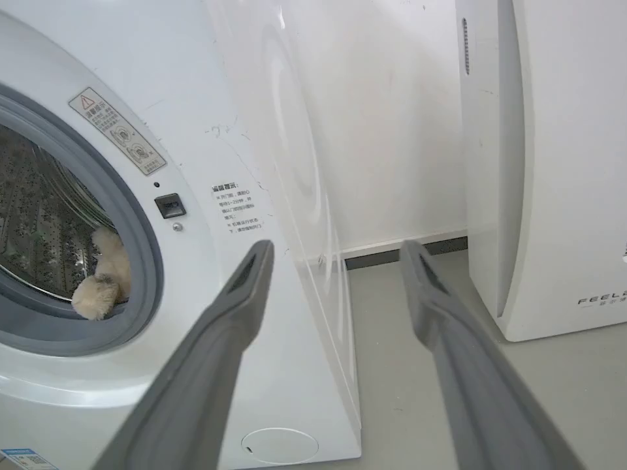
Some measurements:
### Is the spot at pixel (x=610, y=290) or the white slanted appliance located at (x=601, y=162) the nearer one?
white slanted appliance located at (x=601, y=162)

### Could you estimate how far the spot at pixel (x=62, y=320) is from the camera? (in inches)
18.2

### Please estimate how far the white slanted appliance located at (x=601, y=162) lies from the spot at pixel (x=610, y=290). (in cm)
25.5

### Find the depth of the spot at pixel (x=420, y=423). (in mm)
533

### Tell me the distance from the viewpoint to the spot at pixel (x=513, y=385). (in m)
0.062

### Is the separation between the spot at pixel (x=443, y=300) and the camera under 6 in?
Yes.

